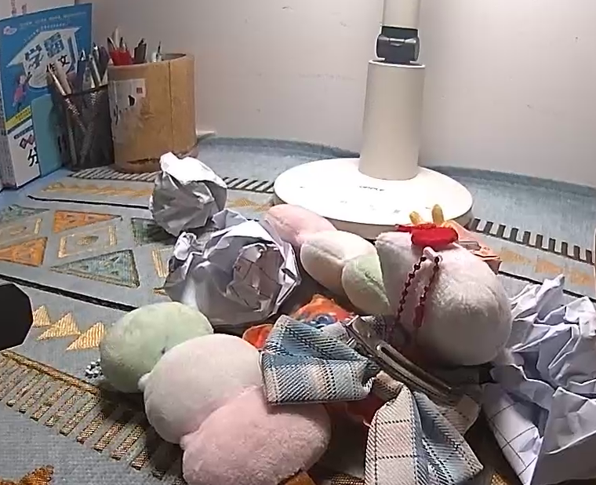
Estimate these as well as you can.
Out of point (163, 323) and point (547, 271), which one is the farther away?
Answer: point (547, 271)
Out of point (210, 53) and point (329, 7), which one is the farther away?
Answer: point (210, 53)
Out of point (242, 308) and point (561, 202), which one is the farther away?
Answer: point (561, 202)
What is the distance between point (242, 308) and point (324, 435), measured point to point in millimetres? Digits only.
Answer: 94
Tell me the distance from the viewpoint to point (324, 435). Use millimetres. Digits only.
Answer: 153
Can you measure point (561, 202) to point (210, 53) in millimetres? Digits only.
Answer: 398
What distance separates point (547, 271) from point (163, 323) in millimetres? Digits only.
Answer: 253
